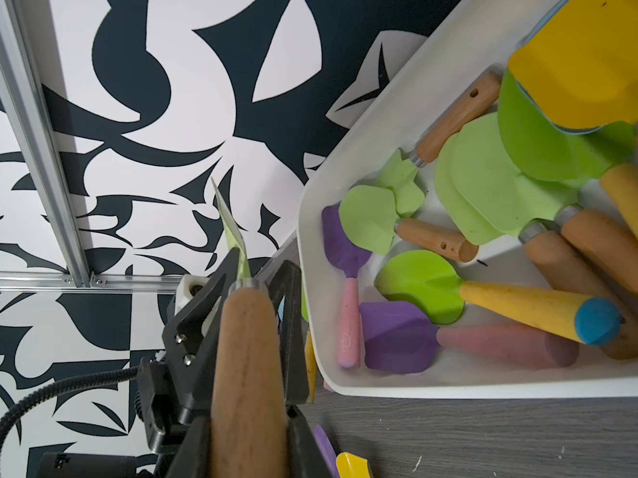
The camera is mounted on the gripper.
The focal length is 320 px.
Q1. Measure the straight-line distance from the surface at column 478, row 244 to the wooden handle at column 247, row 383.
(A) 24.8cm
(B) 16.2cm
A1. (A)

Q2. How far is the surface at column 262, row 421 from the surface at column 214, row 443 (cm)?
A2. 1.4cm.

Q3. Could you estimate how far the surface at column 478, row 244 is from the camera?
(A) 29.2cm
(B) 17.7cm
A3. (A)

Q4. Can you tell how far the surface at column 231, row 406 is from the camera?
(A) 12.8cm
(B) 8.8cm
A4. (B)

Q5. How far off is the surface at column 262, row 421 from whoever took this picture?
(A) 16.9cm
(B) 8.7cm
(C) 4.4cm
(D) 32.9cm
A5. (B)

